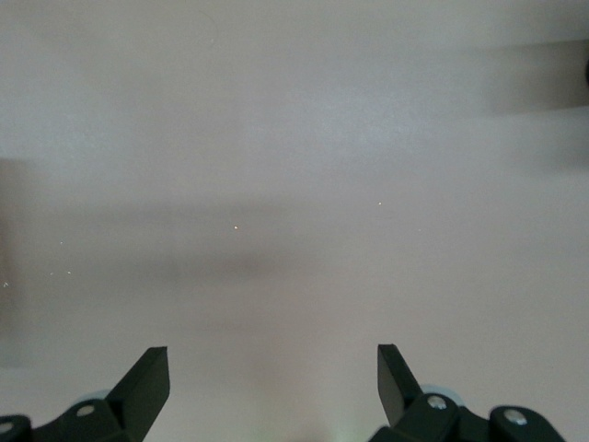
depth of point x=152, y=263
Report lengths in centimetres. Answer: around 62.4 cm
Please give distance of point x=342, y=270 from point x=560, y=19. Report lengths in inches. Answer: around 19.9 in
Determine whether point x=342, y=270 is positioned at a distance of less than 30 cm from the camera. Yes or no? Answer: no
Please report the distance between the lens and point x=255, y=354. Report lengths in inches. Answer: around 25.5 in
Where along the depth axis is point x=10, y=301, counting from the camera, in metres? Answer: around 0.646 m
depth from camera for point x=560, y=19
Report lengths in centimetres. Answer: around 53.2 cm
